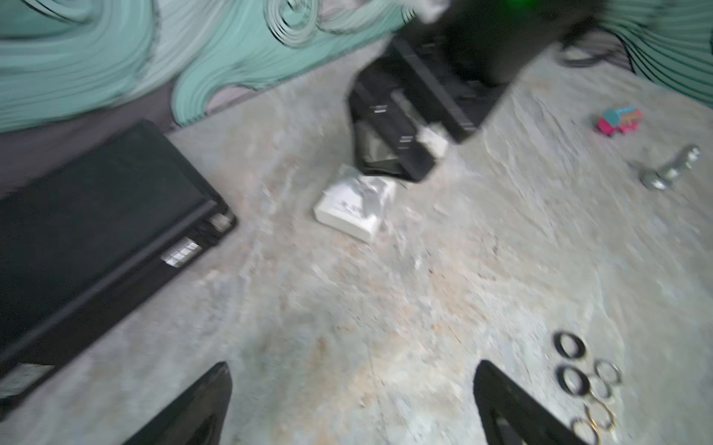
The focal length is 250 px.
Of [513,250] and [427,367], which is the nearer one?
[427,367]

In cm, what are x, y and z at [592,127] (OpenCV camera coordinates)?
(37.0, -14.4, 38.4)

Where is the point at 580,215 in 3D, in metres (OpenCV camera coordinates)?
(0.287, -0.014, 0.312)

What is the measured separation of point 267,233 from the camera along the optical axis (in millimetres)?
326

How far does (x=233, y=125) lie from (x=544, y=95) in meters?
0.54

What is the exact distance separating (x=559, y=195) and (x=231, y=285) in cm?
42.8

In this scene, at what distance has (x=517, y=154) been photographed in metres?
0.36

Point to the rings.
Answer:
(582,385)

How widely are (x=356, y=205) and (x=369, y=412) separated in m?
0.21

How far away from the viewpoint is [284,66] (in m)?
0.51

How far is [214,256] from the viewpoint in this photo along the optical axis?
313 millimetres

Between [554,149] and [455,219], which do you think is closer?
[455,219]

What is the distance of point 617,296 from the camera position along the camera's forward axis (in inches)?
10.41

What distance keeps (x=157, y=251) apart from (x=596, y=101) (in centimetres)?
66.3

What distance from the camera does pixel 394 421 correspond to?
22.4 cm

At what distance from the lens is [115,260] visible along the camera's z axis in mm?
252

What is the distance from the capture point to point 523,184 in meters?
0.34

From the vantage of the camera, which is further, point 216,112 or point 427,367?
point 216,112
